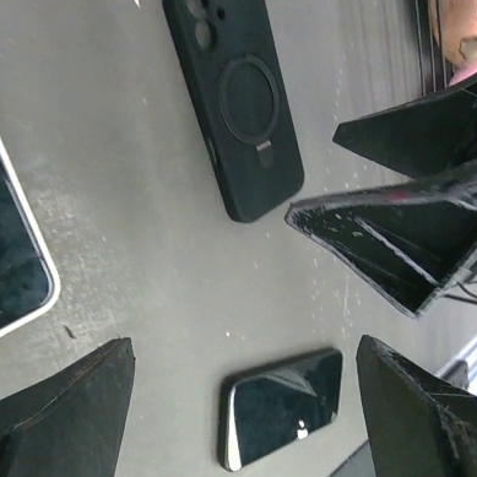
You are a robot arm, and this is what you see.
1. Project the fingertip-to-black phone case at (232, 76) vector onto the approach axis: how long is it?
I'd say 0.209 meters.
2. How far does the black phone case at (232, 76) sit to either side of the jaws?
I'd say 0.008 meters left.
